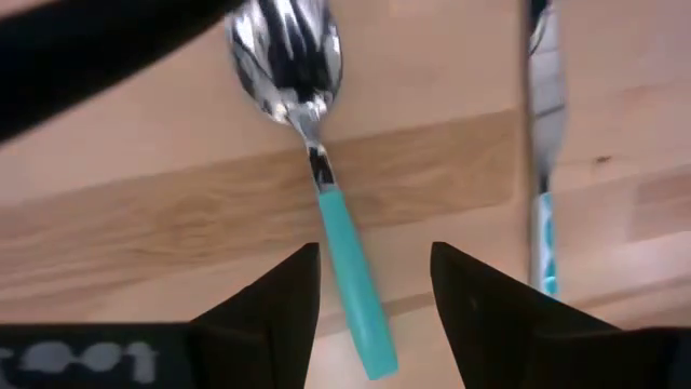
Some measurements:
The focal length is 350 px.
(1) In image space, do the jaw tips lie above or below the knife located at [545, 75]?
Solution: Below
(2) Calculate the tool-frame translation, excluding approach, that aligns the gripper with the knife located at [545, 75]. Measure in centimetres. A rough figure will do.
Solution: Right by 8cm and up by 5cm
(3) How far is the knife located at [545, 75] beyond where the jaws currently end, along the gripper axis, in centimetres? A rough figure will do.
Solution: 7cm
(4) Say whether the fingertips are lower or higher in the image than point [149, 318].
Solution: Higher
